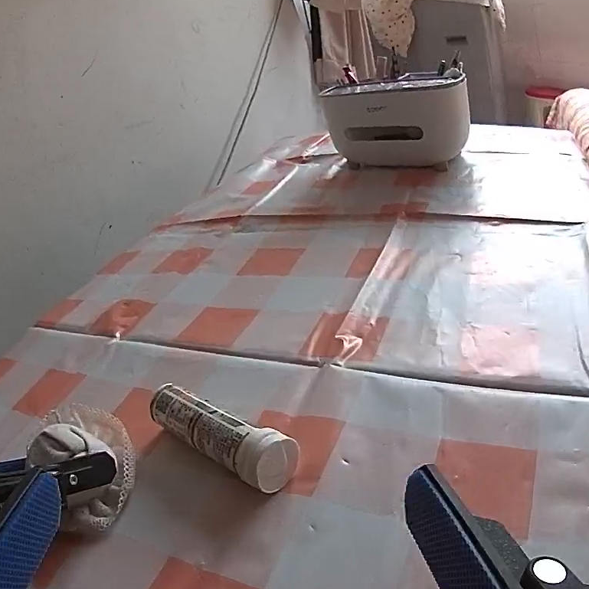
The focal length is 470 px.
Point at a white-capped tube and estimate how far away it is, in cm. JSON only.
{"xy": [264, 457], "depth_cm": 23.3}
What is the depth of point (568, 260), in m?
0.327
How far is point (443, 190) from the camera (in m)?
0.495
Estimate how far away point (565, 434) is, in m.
0.209
